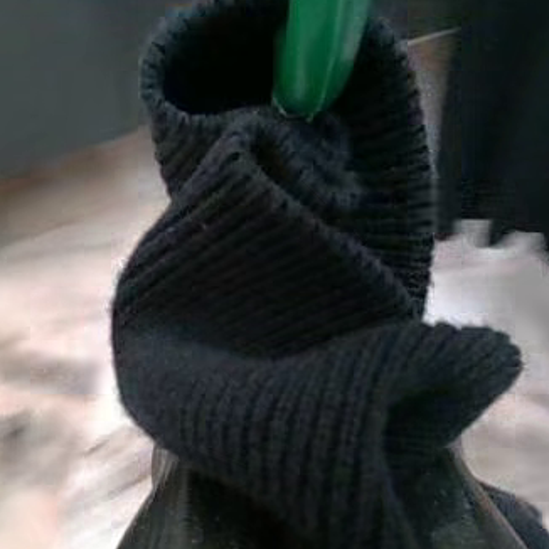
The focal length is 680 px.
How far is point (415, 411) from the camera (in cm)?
6.4
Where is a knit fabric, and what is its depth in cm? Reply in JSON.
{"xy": [297, 315], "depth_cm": 7.1}
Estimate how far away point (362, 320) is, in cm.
7.2
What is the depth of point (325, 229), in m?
0.067
